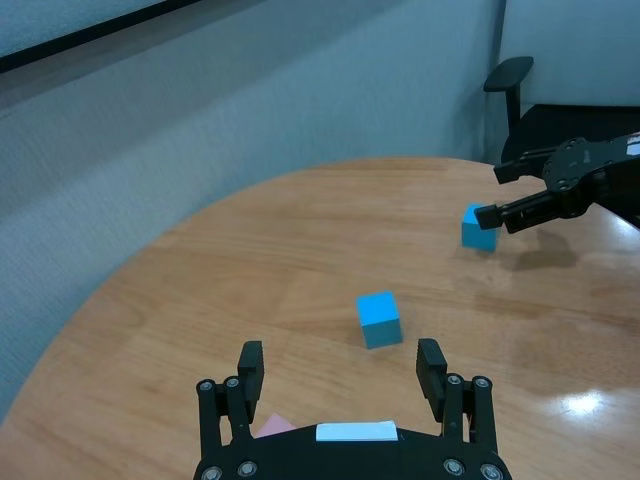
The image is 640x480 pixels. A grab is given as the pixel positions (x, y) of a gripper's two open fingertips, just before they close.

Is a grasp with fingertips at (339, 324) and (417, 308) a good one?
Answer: Yes

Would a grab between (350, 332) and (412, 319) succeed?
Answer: Yes

